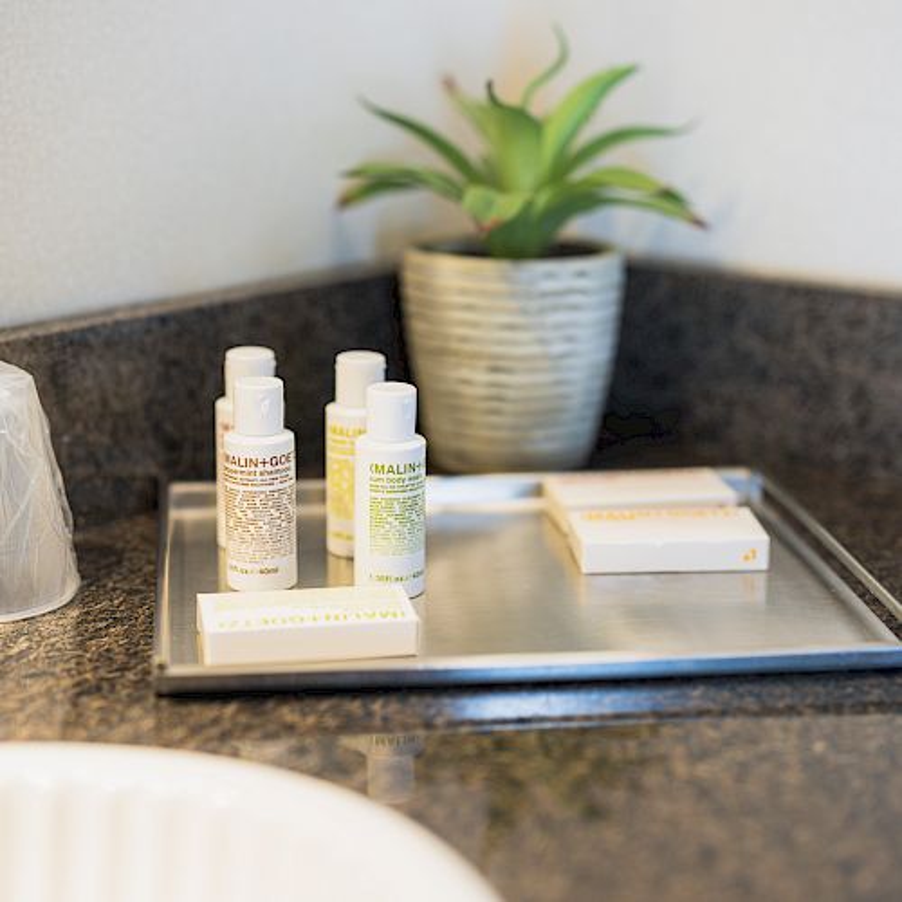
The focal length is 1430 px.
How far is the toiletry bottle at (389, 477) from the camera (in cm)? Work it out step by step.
Edges: (390, 382), (390, 585)
Real size ≈ 12.1 cm
Apparent size = 585 - 382 = 203 px
Distance = focal length · real size / apparent size = 1430 · 12.1 / 203 = 85.2 cm
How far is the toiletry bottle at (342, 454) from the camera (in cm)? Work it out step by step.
Edges: (364, 349), (328, 552)
Real size ≈ 13.5 cm
Apparent size = √((364 - 328)² + (552 - 349)²) = 206 px
Distance = focal length · real size / apparent size = 1430 · 13.5 / 206 = 93.7 cm
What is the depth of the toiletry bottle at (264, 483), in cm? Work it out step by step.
Edges: (256, 377), (261, 591)
Real size ≈ 12.9 cm
Apparent size = √((261 - 256)² + (591 - 377)²) = 214 px
Distance = focal length · real size / apparent size = 1430 · 12.9 / 214 = 86.2 cm
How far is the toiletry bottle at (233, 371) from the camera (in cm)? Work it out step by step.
Edges: (259, 346), (219, 546)
Real size ≈ 13.3 cm
Apparent size = √((259 - 219)² + (546 - 346)²) = 204 px
Distance = focal length · real size / apparent size = 1430 · 13.3 / 204 = 93.2 cm
